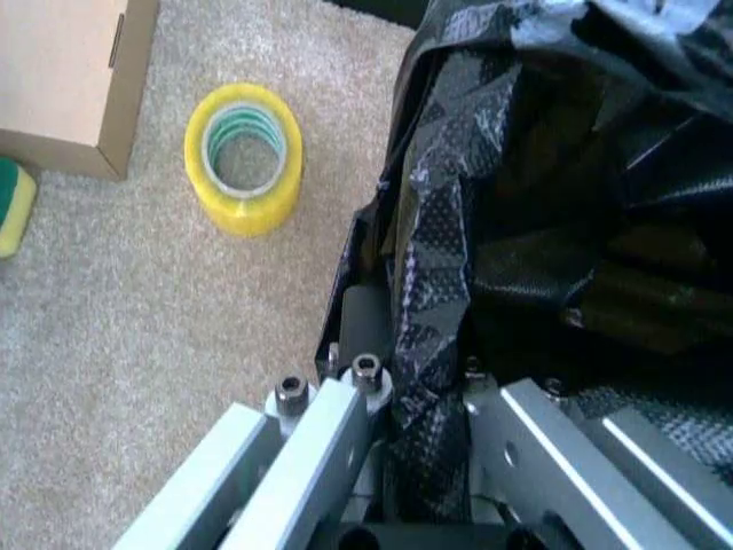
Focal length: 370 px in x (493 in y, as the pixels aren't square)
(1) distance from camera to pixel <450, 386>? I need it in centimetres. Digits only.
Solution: 9.4
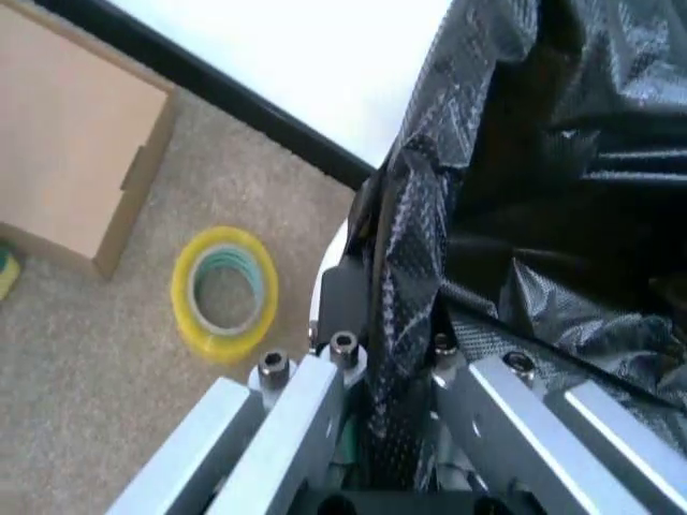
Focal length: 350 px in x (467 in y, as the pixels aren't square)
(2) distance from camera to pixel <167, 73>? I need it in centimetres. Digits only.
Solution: 49.5
